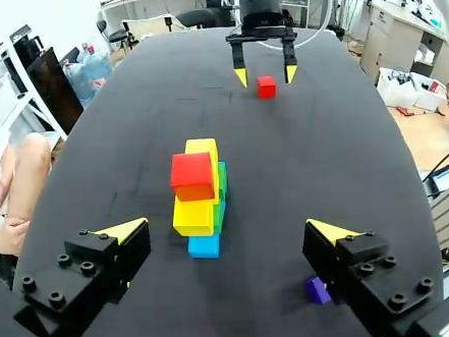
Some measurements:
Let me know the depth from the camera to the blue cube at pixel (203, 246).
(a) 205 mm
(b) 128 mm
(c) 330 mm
a

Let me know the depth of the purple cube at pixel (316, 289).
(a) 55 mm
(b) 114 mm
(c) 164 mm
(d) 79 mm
c

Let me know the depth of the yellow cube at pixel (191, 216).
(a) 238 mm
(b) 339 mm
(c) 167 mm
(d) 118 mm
c

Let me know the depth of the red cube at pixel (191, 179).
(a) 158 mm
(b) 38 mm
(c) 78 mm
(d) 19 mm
a

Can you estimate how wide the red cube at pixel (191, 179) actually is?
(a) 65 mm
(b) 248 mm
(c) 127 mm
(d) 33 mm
d

